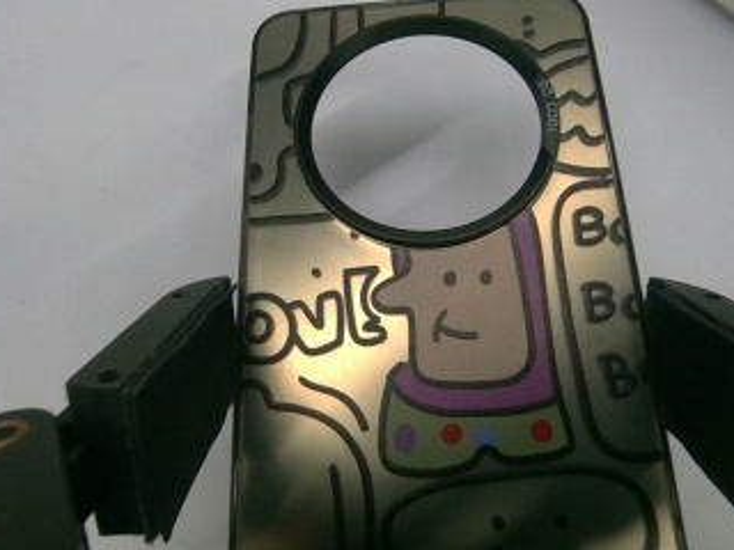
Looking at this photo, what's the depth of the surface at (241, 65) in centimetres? 16.5
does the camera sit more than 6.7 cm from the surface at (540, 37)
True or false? True
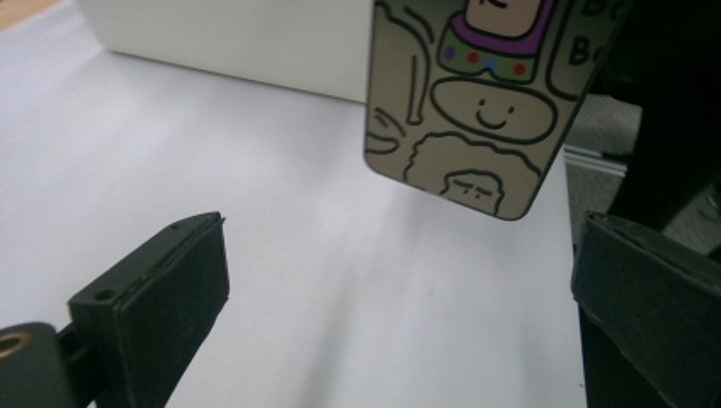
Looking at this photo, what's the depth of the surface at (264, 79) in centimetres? 29.6
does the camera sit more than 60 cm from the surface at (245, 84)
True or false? False
